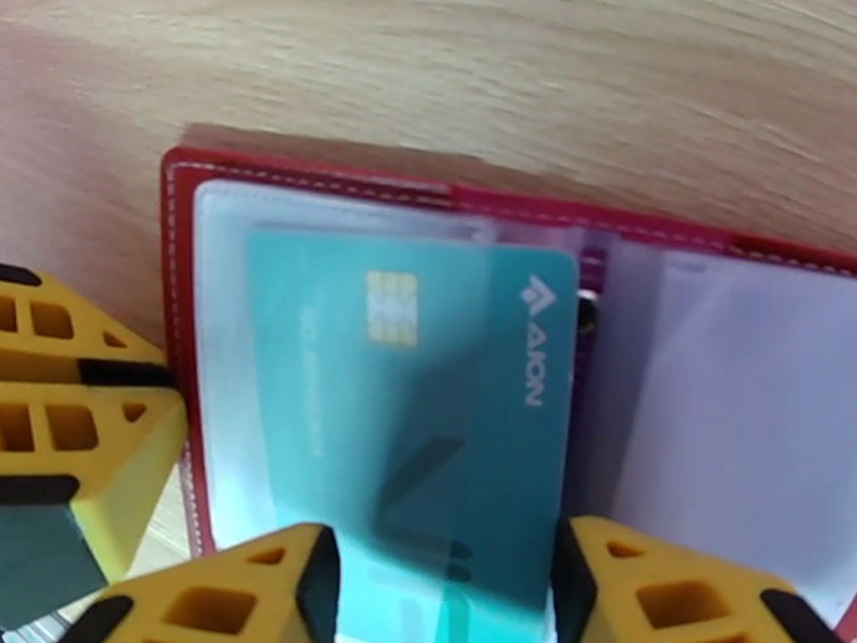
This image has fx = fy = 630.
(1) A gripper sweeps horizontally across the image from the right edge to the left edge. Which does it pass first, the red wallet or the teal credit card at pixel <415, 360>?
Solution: the teal credit card
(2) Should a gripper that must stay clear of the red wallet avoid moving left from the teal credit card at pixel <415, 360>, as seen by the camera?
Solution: yes
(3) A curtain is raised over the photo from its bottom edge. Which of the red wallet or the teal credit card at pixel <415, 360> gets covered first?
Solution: the teal credit card
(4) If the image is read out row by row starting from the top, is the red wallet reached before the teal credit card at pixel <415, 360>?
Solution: yes
